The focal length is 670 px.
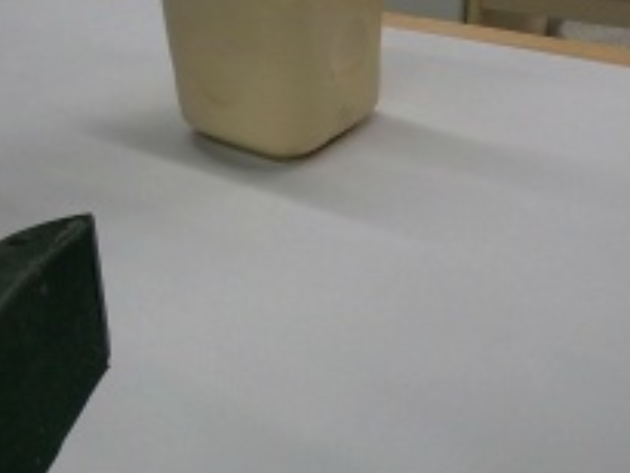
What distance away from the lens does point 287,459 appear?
177 millimetres

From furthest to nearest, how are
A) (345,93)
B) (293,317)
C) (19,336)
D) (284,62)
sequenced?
1. (345,93)
2. (284,62)
3. (293,317)
4. (19,336)

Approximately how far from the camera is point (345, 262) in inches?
9.60

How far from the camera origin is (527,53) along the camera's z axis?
16.28 inches

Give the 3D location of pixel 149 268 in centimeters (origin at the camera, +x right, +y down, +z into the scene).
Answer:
(-6.0, 1.1, 24.7)

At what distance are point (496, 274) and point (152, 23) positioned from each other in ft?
1.222

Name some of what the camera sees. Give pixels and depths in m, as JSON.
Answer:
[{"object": "cup", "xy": [271, 16], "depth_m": 0.263}]

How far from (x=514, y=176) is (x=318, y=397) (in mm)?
147

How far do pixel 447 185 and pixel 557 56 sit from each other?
177mm

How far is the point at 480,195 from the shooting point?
0.908 ft

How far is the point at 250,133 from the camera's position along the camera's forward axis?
30.3 centimetres

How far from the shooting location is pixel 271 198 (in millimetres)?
284

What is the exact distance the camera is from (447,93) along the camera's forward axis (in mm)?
365

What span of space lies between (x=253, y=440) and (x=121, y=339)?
0.201 feet

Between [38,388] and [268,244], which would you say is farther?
[268,244]

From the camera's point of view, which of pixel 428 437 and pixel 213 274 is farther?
pixel 213 274

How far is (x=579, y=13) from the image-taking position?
1.403 metres

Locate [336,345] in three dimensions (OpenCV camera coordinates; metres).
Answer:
(0.007, 0.034, 0.210)
